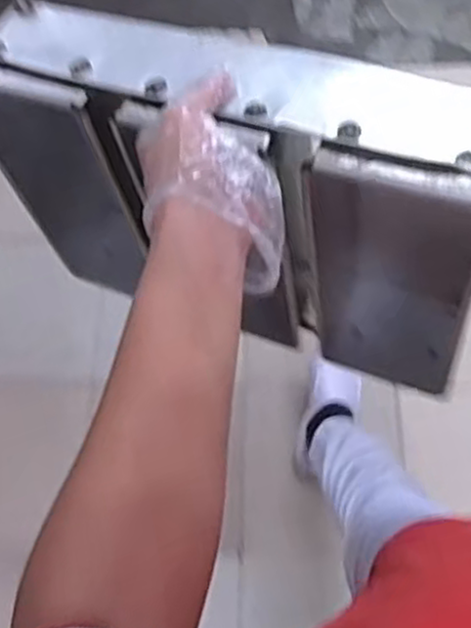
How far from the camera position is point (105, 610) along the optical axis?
39.3 centimetres

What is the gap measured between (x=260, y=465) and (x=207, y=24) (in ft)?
3.464

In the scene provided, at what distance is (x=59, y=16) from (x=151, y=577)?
40.0cm

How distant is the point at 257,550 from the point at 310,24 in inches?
47.12

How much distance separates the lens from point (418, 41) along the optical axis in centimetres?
173.6

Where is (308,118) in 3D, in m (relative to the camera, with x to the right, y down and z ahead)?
(0.048, -0.130, 0.472)

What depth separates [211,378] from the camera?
43.2 centimetres

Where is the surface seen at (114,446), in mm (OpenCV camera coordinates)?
(-64, 67, 415)

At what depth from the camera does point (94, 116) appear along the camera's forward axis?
1.680 ft

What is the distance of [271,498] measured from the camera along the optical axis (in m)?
1.467

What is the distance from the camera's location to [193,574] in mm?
418

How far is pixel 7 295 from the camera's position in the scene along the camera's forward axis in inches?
64.43

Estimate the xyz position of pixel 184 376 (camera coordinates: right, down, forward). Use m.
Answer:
(-0.028, 0.031, 0.422)

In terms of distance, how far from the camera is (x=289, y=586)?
1425mm

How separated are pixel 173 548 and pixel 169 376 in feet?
0.281

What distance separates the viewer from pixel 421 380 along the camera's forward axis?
700 millimetres
